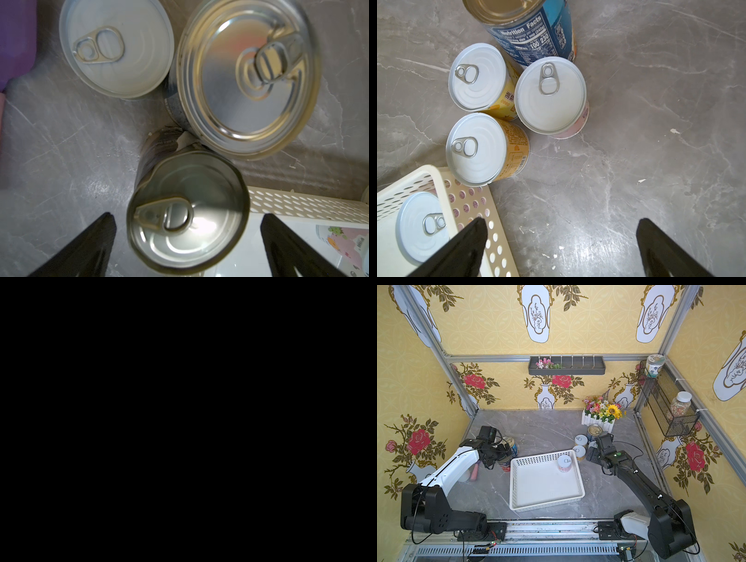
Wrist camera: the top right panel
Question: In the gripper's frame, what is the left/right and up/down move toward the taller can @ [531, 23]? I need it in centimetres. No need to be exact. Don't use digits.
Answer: left: two centimetres / up: ten centimetres

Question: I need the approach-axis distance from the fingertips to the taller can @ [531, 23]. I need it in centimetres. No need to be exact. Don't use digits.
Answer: nine centimetres

